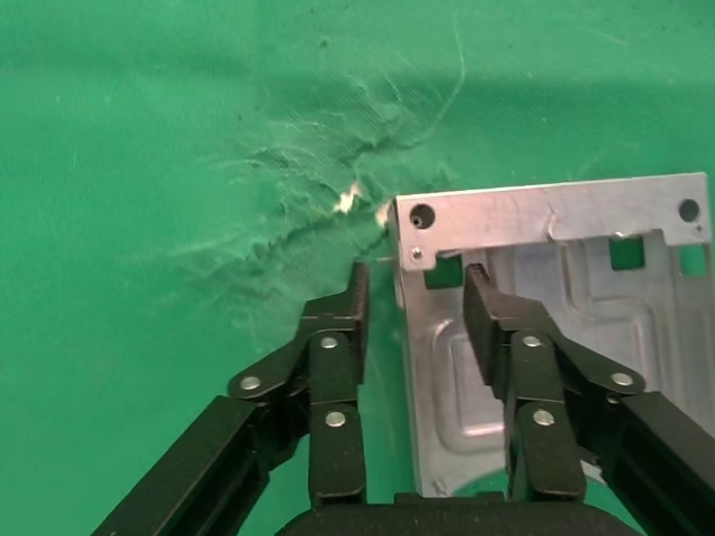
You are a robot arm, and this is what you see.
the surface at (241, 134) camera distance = 7in.
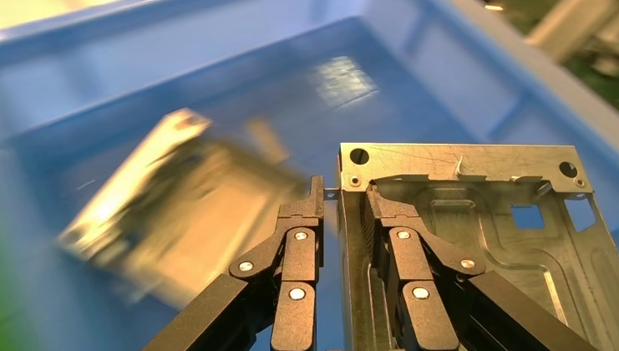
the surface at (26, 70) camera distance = 10in.
